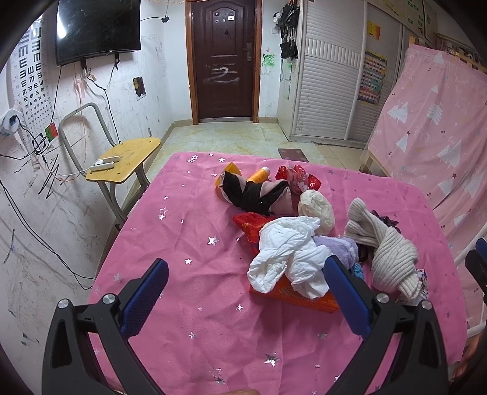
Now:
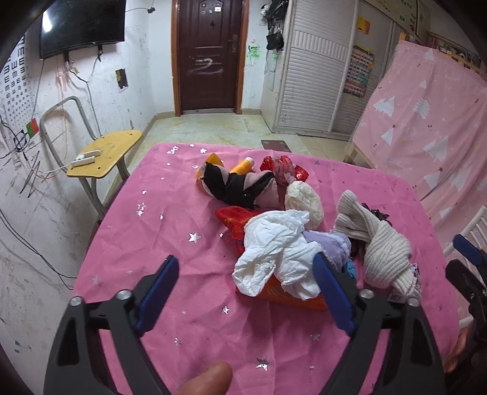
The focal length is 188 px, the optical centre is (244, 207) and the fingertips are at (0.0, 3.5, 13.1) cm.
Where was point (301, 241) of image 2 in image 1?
[311, 244]
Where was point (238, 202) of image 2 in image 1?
[254, 209]
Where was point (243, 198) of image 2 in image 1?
[259, 205]
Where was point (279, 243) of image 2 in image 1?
[290, 246]
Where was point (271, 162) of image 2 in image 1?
[285, 171]
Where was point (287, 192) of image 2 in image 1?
[300, 200]
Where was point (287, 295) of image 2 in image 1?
[297, 294]
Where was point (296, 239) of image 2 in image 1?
[306, 242]
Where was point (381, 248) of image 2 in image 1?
[388, 253]
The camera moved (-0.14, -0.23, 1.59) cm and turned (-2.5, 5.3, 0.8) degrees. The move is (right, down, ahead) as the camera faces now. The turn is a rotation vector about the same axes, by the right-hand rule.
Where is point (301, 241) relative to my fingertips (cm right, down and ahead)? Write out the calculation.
Match in image 1: (311, 244)
Lens distortion: small
Without the rotation = (311, 244) rotated by (2.5, -5.3, -0.8) degrees = (292, 234)
Parallax in x = 292 - 301 = -9 px, too small to triangulate
Estimated depth ≈ 14.2 cm
Right of the camera ≈ 4.5 cm
Down from the camera ≈ 2.7 cm
From the fingertips = (right, down, depth) - fingertips = (4.5, 2.7, 14.2) - (0.0, 3.5, 13.1) = (4.5, -0.8, 1.1) cm
Would the fingertips close on that exact spot? maybe
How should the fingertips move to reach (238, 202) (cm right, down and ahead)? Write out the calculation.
Match in image 1: (254, 209)
Lens distortion: small
Without the rotation = (254, 209) rotated by (2.5, -5.3, -0.8) degrees = (237, 201)
Parallax in x = 237 - 238 = -1 px, too small to triangulate
Estimated depth ≈ 21.5 cm
Right of the camera = (x - centre x) · depth / focal length = (238 - 244) · 21.5 / 188 = -0.7 cm
Down from the camera = (y - centre y) · depth / focal length = (202 - 207) · 21.5 / 188 = -0.6 cm
From the fingertips = (right, down, depth) - fingertips = (-0.7, -0.6, 21.5) - (0.0, 3.5, 13.1) = (-0.7, -4.1, 8.4) cm
Would the fingertips close on that exact spot? no
